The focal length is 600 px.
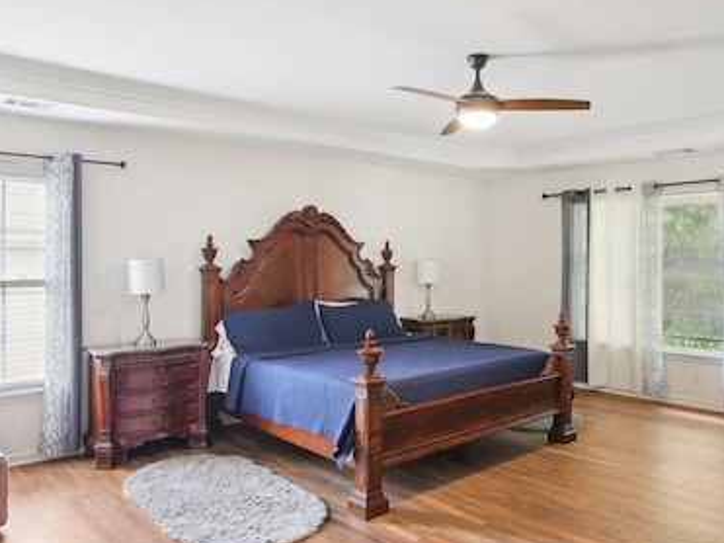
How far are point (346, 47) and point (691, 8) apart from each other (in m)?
1.74

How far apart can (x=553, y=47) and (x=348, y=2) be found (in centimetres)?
119

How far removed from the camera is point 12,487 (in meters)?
3.86

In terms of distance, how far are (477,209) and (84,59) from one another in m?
4.64

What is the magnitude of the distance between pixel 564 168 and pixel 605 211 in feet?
2.16

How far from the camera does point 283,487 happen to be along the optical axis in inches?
144

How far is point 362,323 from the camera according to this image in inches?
211

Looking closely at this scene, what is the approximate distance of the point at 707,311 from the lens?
5.31 m

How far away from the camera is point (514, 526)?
3046 mm

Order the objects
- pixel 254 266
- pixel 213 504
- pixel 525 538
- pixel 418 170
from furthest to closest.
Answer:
pixel 418 170
pixel 254 266
pixel 213 504
pixel 525 538

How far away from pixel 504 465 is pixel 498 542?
1.10 meters

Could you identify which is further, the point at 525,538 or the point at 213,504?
the point at 213,504

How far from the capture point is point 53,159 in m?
4.34

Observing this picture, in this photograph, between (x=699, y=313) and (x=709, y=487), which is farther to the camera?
(x=699, y=313)

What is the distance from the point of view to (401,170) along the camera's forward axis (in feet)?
20.8

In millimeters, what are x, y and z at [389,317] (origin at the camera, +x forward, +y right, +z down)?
(5568, 274, 423)

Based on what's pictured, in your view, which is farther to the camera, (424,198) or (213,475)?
(424,198)

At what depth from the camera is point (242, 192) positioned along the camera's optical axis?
5.23 metres

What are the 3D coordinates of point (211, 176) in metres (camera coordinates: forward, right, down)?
(5.07, -1.21, -0.78)

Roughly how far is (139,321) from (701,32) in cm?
418

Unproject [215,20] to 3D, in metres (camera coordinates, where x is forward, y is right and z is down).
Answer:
(3.01, -0.70, -1.23)

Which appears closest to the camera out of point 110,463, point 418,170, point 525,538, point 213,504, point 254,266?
point 525,538

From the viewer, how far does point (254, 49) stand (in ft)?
11.2
